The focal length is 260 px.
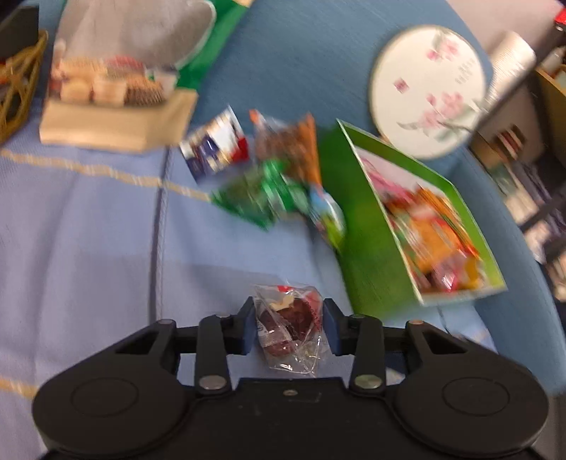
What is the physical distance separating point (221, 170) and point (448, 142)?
0.333 m

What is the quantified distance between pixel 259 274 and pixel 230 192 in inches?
2.58

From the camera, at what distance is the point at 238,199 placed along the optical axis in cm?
19.1

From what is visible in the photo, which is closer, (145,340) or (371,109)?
(145,340)

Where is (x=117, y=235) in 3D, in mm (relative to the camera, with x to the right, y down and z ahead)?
(-108, -5, 138)

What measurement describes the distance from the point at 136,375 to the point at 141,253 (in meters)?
0.104

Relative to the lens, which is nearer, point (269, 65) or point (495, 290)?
point (269, 65)

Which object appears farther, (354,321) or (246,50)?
(246,50)

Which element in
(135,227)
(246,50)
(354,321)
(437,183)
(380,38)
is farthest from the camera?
(437,183)

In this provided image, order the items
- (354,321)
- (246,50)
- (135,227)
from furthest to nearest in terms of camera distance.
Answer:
(246,50), (135,227), (354,321)

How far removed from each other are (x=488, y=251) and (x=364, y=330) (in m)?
0.365

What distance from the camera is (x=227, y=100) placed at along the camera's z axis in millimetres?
234

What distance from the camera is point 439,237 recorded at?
19.8 centimetres

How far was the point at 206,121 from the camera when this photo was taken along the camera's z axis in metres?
0.242

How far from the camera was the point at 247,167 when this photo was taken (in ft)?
0.781

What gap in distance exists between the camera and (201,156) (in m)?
0.197

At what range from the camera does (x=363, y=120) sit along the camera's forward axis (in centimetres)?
29.6

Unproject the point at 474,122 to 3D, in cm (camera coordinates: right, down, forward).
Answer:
(28.6, -18.6, 30.4)

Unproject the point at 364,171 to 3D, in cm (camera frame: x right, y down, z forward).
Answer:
(6.5, -6.2, 22.0)

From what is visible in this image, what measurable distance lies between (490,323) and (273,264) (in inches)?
14.68

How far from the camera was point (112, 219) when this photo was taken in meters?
0.141

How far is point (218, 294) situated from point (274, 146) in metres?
0.119

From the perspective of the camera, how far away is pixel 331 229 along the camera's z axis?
0.208 meters
